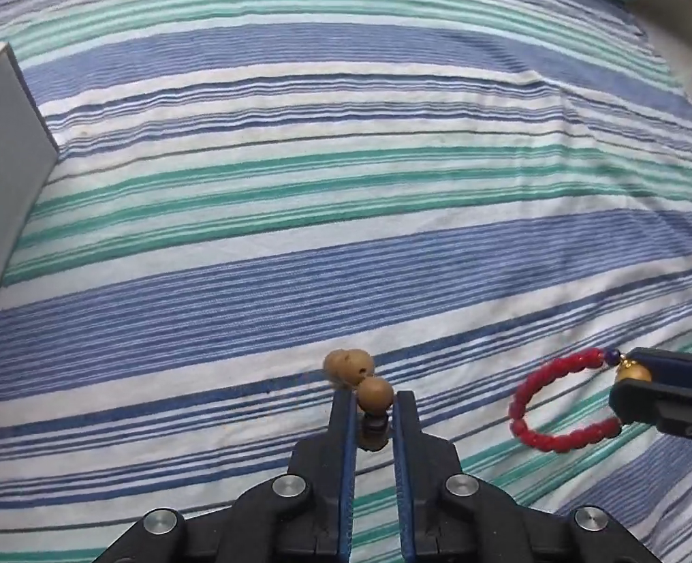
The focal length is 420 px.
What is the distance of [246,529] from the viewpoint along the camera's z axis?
0.225ft

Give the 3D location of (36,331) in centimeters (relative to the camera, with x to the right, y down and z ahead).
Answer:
(-17.2, 2.6, 18.5)

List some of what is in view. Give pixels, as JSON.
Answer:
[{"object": "red bracelet", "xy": [545, 408]}, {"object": "brown wooden bead bracelet", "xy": [352, 371]}]

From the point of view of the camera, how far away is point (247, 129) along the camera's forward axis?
25.0 centimetres

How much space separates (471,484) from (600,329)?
0.240 meters

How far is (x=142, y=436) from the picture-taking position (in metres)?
0.184

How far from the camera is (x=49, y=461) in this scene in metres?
0.166

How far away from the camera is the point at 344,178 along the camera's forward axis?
254 millimetres

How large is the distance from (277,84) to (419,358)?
0.670 ft

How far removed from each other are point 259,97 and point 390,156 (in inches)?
3.85

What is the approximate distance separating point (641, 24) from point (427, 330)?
0.754 m

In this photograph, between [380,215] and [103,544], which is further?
[380,215]

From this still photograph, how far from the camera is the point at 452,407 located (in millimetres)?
224

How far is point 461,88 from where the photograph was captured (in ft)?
0.995

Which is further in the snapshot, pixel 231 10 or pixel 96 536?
pixel 231 10

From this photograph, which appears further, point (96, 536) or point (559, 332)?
point (559, 332)

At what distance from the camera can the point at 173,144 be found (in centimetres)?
23.6

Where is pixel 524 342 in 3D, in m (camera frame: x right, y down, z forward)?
(0.112, 0.038, 0.246)
